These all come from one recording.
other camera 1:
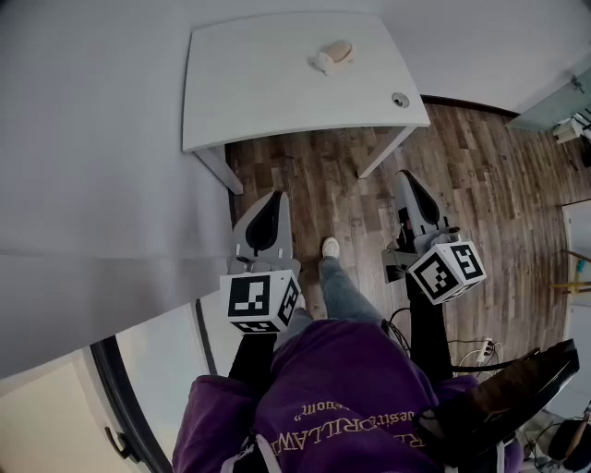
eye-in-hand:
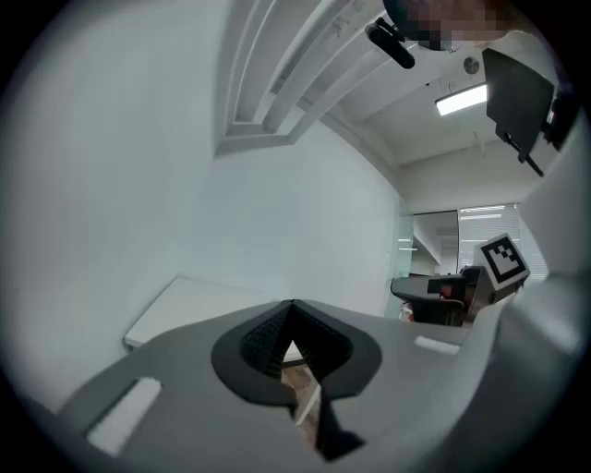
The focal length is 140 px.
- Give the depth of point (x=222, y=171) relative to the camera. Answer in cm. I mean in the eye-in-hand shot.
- 76.2 centimeters.
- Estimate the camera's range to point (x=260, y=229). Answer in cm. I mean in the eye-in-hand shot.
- 88.1 centimeters.
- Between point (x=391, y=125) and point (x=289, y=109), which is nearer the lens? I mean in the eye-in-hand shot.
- Point (x=289, y=109).
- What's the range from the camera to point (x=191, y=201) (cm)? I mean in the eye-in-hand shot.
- 67.0 centimeters.
